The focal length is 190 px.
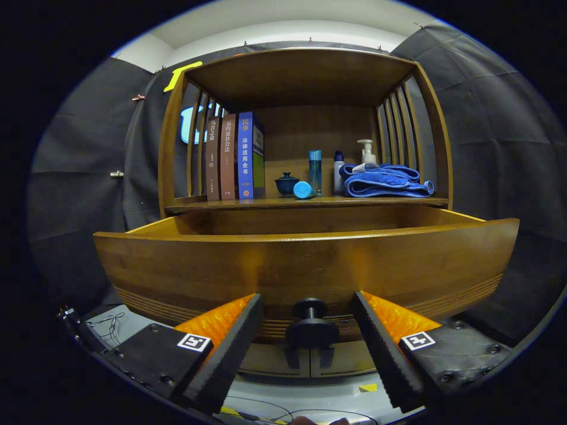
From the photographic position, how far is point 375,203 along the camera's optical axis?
308 millimetres

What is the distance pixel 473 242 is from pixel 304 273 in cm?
17.4

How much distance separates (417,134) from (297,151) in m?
0.408

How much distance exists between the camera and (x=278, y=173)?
67.7 centimetres

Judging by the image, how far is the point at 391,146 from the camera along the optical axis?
1.652 ft

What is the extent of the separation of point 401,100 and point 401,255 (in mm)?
568

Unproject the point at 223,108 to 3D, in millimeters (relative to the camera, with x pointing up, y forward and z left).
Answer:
(442, 598, 236)

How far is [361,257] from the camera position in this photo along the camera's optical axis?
13.3 cm

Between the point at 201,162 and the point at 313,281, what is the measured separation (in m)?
0.487

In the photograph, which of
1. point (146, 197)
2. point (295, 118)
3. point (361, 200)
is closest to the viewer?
point (361, 200)

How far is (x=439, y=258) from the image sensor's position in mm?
126

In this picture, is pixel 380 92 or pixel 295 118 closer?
pixel 380 92

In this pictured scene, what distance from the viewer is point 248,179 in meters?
0.512

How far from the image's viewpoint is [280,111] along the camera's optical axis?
24.90 inches

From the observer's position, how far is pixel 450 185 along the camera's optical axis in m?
0.265

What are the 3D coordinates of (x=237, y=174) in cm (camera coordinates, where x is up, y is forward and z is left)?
(12.3, 52.8, 13.1)

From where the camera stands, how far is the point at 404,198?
0.313 metres

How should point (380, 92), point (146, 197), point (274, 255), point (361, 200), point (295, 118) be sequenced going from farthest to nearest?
point (146, 197), point (295, 118), point (380, 92), point (361, 200), point (274, 255)

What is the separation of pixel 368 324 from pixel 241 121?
22.33 inches

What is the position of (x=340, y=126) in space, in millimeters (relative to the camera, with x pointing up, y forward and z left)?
(364, 617, -196)

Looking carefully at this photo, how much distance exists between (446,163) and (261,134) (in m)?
0.550

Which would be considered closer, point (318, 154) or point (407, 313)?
point (407, 313)

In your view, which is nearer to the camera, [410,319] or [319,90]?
[410,319]
